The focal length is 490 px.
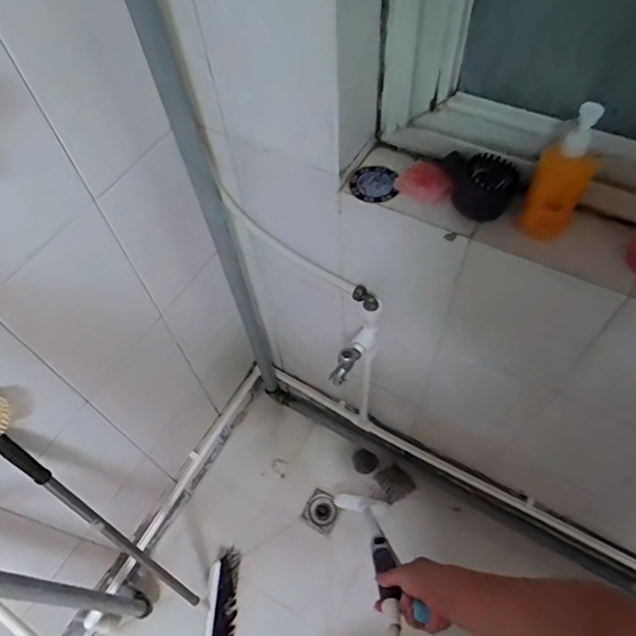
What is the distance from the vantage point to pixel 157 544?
4.420 ft

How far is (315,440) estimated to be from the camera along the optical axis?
1.510 m

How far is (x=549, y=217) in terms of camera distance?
653 millimetres

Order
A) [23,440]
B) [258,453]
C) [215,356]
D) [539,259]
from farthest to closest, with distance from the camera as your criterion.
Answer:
[258,453]
[215,356]
[23,440]
[539,259]

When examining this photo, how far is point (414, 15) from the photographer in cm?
58.3

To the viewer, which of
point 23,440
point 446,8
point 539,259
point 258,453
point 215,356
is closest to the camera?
point 446,8

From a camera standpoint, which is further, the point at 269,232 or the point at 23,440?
the point at 269,232

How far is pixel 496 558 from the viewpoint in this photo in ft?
4.413

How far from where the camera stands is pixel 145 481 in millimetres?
1201

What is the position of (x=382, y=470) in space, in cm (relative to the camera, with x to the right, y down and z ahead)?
(19.7, 46.6, 150.6)

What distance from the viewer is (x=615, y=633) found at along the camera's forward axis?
1.515ft

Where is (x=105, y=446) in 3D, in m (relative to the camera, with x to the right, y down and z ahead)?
(-0.423, 0.256, 0.985)

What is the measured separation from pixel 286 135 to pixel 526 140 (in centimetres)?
31.8

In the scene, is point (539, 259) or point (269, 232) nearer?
point (539, 259)

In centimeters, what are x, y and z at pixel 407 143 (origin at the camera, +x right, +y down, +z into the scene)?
(13.2, -25.6, 72.8)

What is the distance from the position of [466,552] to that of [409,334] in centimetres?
79.9

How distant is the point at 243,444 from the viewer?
4.997 feet

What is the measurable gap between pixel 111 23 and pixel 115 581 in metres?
1.222

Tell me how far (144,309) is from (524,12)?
73.3cm

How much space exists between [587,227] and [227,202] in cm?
58.0

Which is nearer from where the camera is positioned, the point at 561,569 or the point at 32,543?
the point at 32,543

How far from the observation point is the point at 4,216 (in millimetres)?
636

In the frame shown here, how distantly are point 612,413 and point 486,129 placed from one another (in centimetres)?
49.1
